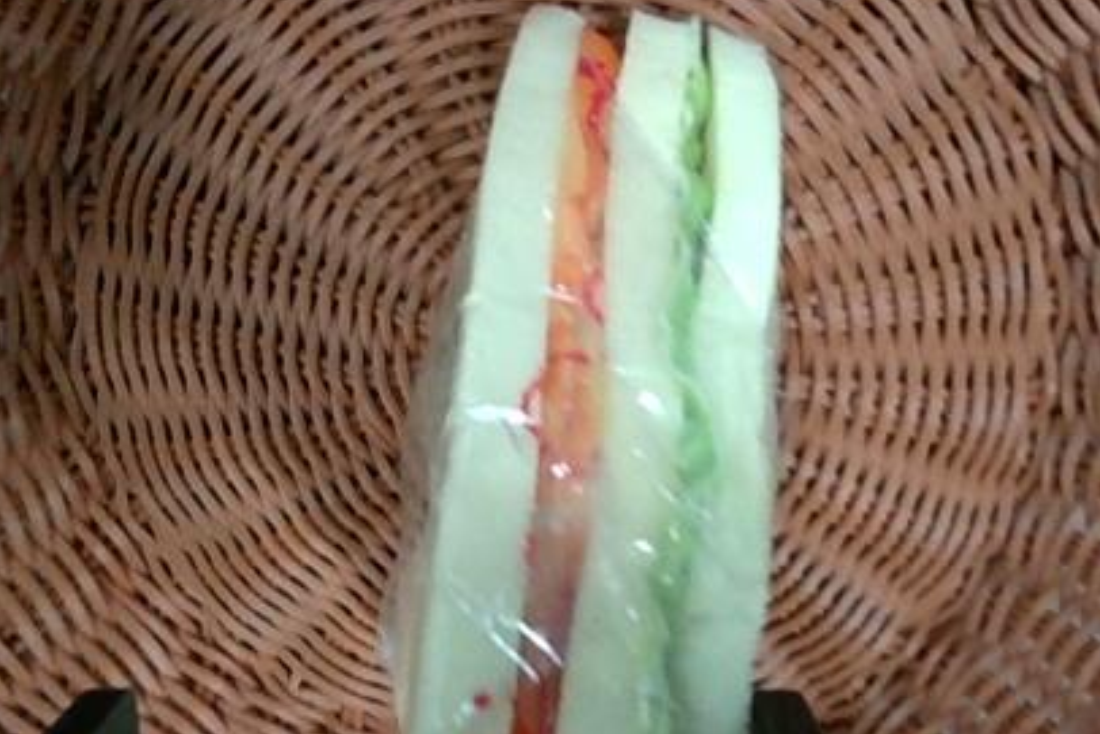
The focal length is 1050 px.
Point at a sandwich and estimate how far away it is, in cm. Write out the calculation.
Pixel: (583, 572)
Opposite edges: (430, 471), (770, 502)
Size in the image = √((770 − 430)² + (502 − 471)²) = 341 px
Physical size ≈ 5.1 cm
Distance = focal length × physical size / size in the image = 1050 × 5.1 / 341 = 15.7 cm
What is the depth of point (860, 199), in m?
0.22
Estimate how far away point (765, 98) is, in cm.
18.8
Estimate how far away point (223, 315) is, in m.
0.24
